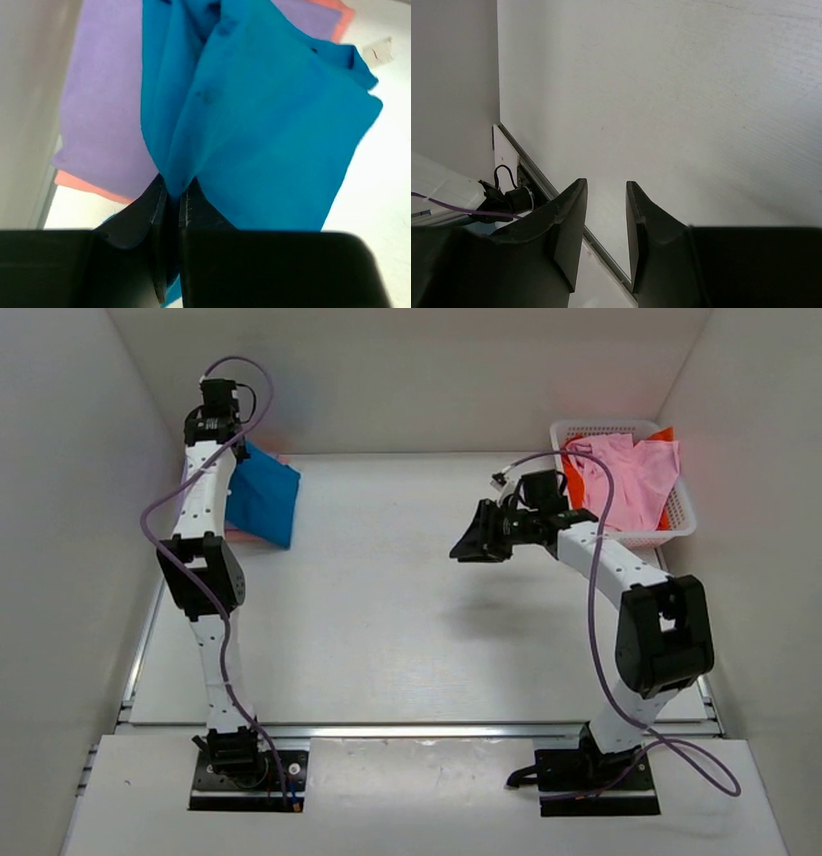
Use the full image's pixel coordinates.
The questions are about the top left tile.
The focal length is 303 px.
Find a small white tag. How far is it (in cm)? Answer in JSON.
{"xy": [379, 51], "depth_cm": 28.1}
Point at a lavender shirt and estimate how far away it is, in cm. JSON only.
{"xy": [103, 97], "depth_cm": 32.0}
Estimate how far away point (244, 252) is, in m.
0.03
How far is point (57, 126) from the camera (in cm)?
37.9
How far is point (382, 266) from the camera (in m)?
0.29
